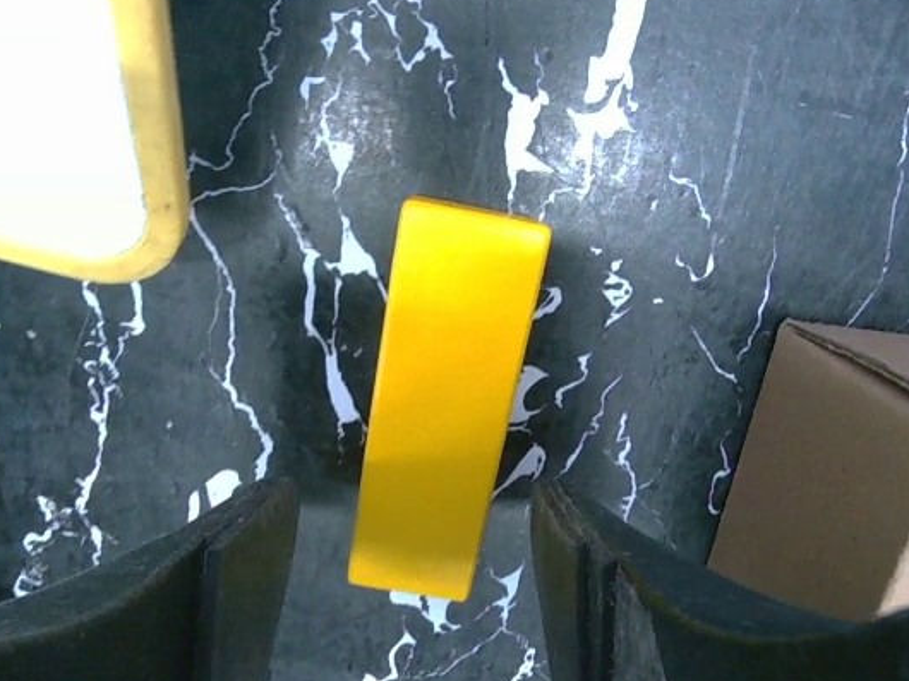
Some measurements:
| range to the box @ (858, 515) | 10.9 cm. |
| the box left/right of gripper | Right. |
